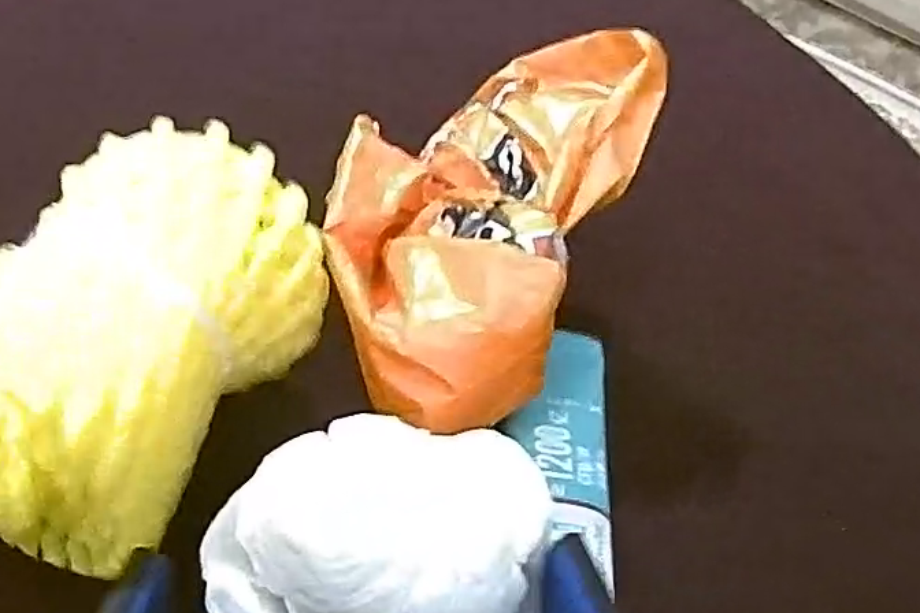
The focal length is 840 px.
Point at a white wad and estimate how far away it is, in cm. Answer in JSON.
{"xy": [379, 554], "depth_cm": 10.3}
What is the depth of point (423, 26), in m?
0.277
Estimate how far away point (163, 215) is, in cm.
12.6
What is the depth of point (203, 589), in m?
0.133
